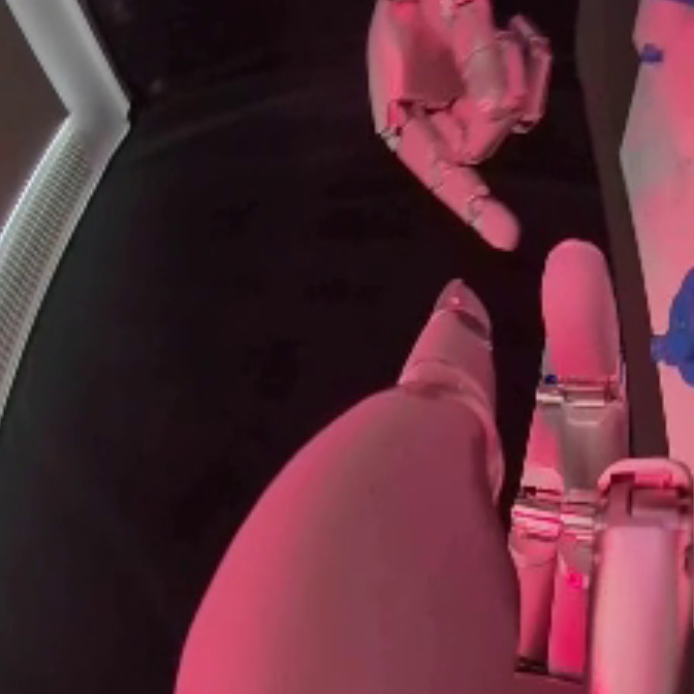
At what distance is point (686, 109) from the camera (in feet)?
0.684

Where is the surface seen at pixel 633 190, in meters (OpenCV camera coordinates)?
(0.263, -0.132, 0.326)

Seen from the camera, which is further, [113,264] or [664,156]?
[113,264]

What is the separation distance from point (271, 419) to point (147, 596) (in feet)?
1.239

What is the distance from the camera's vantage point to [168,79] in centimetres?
160.7

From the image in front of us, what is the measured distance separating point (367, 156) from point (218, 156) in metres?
0.524

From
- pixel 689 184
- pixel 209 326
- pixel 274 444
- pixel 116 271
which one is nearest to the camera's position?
pixel 689 184

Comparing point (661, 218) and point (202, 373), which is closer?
point (661, 218)

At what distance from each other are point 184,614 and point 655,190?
84.3cm

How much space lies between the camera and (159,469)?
828 millimetres

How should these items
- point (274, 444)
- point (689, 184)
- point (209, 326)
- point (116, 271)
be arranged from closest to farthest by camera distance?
point (689, 184), point (274, 444), point (209, 326), point (116, 271)

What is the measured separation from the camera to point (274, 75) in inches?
52.41

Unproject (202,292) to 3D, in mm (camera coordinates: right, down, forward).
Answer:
(-342, -106, 982)

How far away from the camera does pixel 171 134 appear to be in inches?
57.17

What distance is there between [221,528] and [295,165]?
706 millimetres

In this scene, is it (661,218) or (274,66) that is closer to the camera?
(661,218)

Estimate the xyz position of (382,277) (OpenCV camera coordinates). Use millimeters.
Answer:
(65, -106, 792)

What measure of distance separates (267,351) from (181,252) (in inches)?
17.54

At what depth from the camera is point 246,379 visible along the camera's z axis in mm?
820

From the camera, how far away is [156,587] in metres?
0.724

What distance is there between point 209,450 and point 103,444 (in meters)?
0.360

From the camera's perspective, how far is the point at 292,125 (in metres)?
1.139

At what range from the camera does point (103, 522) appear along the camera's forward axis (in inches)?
33.36
